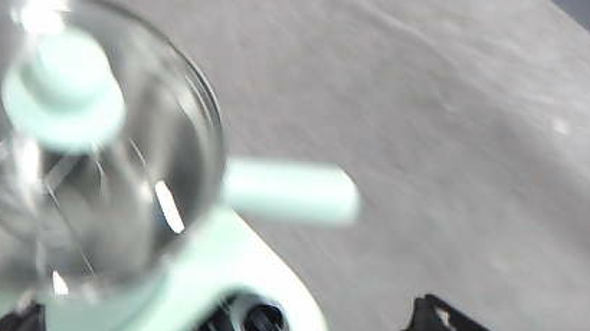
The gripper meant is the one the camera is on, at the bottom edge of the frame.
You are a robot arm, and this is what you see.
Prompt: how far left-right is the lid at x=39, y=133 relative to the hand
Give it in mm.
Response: That's 79 mm to the left.

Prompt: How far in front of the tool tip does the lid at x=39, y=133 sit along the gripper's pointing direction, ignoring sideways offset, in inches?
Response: Something like 5.8 in.

